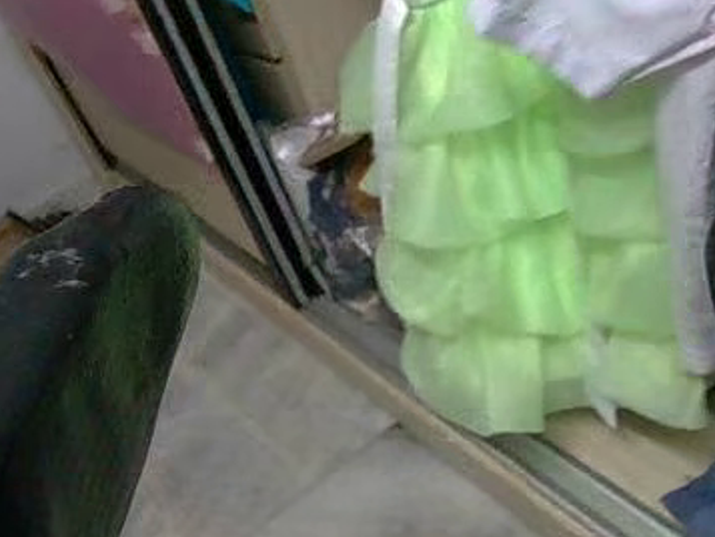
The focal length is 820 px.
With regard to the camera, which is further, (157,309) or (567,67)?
(567,67)

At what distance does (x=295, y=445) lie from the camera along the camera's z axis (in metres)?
1.06

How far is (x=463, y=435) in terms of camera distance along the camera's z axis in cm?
90.6

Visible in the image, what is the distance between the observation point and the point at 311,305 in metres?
1.13

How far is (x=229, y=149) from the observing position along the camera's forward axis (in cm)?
95.4

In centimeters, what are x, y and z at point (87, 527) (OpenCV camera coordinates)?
(-2.3, 2.2, 7.3)

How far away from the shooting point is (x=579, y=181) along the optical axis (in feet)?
2.03

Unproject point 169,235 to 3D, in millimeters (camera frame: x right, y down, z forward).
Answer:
(-20, -4, 90)

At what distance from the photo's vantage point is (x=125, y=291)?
0.08 metres

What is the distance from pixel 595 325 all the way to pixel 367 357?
39.1 centimetres

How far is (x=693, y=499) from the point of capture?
740 millimetres

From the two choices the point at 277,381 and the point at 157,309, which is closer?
the point at 157,309

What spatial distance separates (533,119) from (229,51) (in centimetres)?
45.1

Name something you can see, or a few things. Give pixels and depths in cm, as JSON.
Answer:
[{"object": "green ruffled dress", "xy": [507, 243], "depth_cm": 70.5}]

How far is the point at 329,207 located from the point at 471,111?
1.148ft

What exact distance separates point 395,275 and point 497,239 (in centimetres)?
11.0

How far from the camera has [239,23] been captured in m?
1.01

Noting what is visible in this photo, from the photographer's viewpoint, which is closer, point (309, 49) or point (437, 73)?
point (437, 73)
